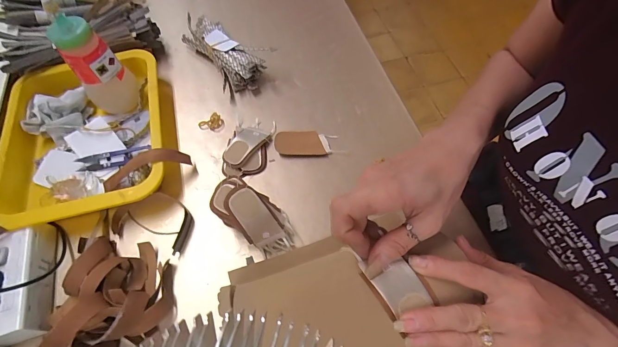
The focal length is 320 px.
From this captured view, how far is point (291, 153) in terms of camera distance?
16.90 inches

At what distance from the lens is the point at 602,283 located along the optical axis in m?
0.229

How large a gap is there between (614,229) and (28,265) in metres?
0.518

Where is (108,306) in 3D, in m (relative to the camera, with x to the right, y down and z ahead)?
(-0.195, 0.130, 0.313)

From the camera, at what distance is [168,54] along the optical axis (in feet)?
1.784

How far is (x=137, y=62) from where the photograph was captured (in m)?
0.482

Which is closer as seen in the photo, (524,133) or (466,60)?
(524,133)

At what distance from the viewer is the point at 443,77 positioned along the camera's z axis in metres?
1.613

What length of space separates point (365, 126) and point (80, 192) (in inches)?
15.03

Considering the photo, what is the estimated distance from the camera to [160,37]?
54.5cm

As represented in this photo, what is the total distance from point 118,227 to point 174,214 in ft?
0.209

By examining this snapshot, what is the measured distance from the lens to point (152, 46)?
520mm

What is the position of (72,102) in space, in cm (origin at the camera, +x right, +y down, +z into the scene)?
(-32.9, -9.9, 44.9)

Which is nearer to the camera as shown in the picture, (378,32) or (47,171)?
(47,171)

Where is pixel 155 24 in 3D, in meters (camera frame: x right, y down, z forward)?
(-0.252, -0.245, 0.528)

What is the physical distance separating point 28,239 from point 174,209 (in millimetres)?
150

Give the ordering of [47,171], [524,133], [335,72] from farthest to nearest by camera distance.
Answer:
[335,72], [47,171], [524,133]

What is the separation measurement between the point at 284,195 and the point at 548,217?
0.271 metres

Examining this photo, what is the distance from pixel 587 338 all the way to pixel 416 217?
145mm

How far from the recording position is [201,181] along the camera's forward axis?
43.0cm

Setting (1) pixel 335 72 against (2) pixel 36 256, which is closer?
(2) pixel 36 256

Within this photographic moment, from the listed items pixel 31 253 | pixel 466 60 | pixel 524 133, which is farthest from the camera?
pixel 466 60

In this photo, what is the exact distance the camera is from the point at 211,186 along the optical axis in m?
0.421
